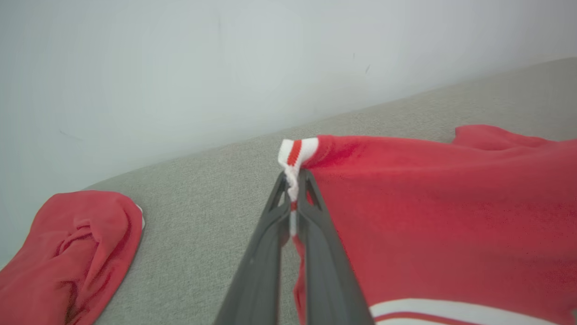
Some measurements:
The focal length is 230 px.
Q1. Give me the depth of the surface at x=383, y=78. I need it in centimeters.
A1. around 48.8cm

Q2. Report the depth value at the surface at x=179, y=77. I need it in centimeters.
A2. around 39.6cm

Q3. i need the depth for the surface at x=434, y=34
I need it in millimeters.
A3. around 455mm

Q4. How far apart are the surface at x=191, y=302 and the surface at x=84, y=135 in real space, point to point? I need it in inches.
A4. around 16.6in

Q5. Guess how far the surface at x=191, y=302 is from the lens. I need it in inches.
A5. around 6.6in

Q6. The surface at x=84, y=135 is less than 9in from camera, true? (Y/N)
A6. N

